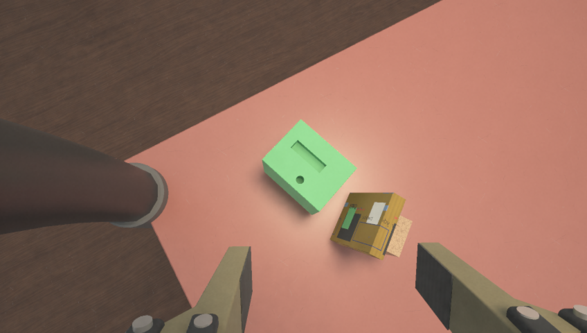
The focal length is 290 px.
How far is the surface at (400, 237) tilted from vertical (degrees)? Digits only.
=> 90
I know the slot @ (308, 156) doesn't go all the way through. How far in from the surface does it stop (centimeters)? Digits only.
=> 0.9
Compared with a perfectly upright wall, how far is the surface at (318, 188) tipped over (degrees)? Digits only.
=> 90
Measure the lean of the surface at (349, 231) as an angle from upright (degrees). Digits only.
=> 16
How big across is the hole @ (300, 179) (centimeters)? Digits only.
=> 1.0
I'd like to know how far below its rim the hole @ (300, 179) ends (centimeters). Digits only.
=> 1.6
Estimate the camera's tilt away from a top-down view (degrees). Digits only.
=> 13
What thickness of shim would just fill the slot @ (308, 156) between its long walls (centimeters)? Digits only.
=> 1.4
